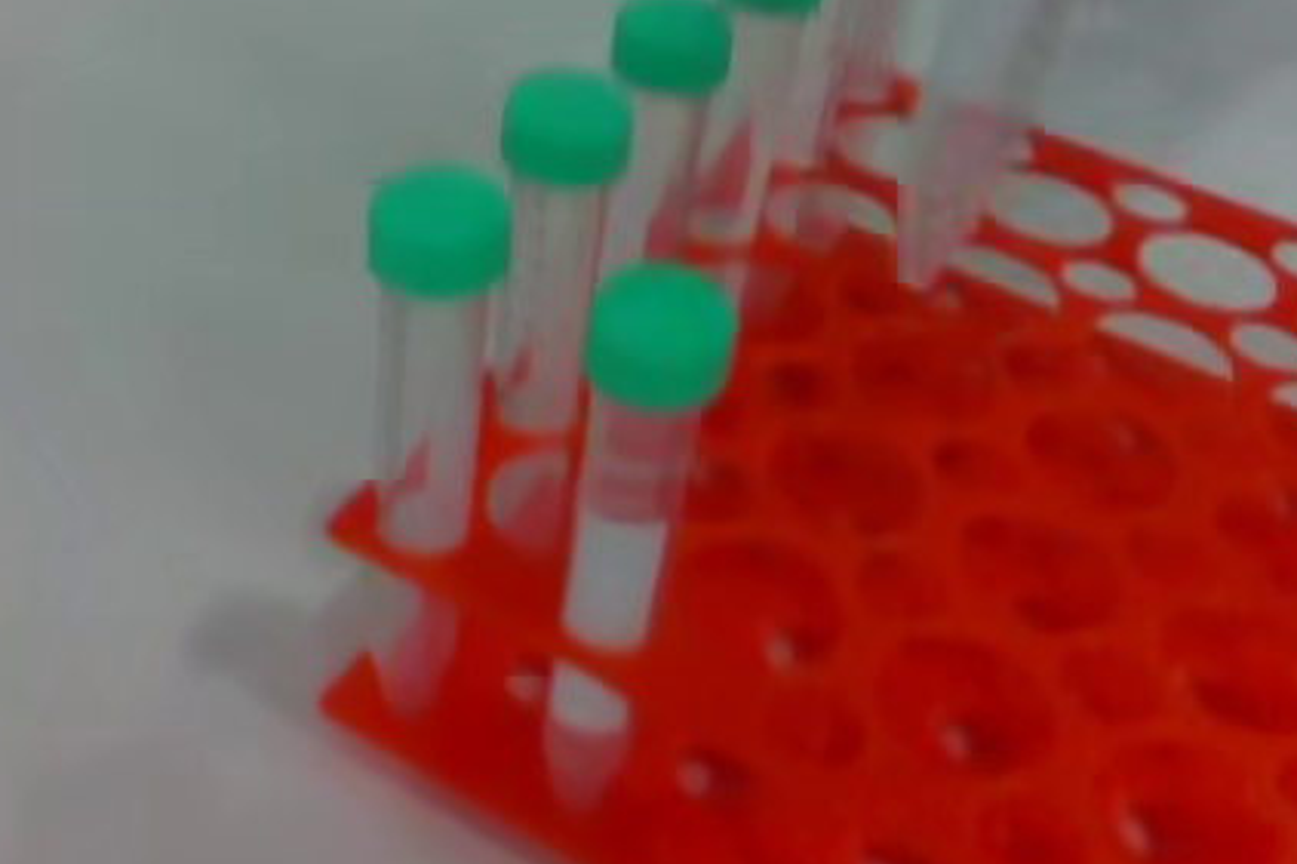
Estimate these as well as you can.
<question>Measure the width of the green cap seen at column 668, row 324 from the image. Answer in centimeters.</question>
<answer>Roughly 2 centimeters.</answer>
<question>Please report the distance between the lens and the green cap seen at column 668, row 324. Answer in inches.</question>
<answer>Roughly 10 inches.</answer>
